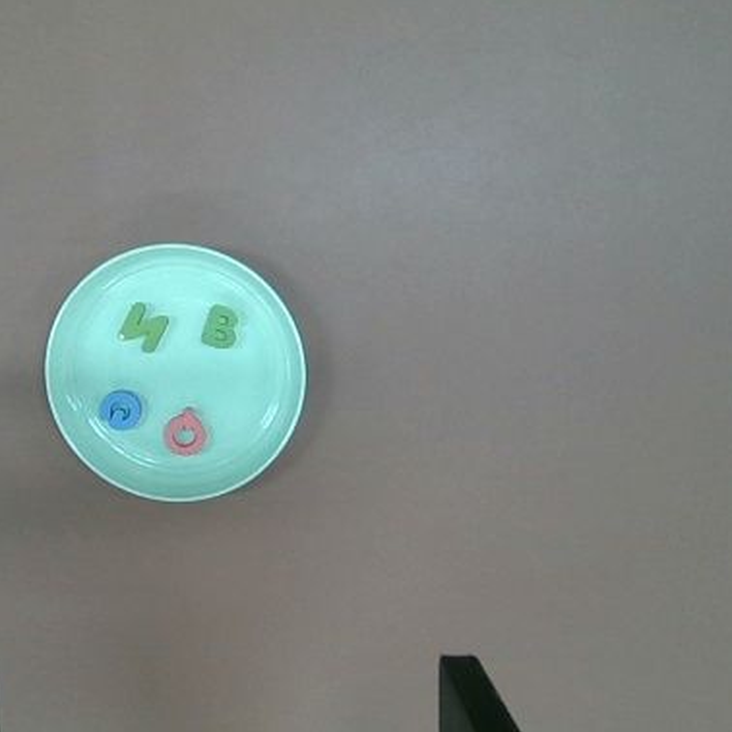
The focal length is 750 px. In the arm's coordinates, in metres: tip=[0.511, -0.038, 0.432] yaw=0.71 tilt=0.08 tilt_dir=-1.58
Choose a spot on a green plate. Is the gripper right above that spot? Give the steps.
Green plate: pixel (254, 397)
Going straight down, the gripper lands at: (277, 377)
Gap right in the picture ~ -0.019 m
Gap up in the picture ~ -0.017 m
Picture right, in the arm's axes = (cos(yaw), sin(yaw)) = (cos(0.71), sin(0.71)) = (0.758, 0.652)
Picture up, in the arm's axes = (-sin(yaw), cos(yaw)) = (-0.652, 0.758)
Move = gap right * picture right + gap up * picture up = -0.019 * (0.758, 0.652) + (-0.017) * (-0.652, 0.758) = (-0.003, -0.025) m
New position = tip + move = (0.511, -0.038) + (-0.003, -0.025) = (0.508, -0.063) m
Distance to move = sqrt((-0.003)**2 + (-0.025)**2) = 0.025 m
Lined up (within 0.02 m)? 0.025 >= 0.02, so no
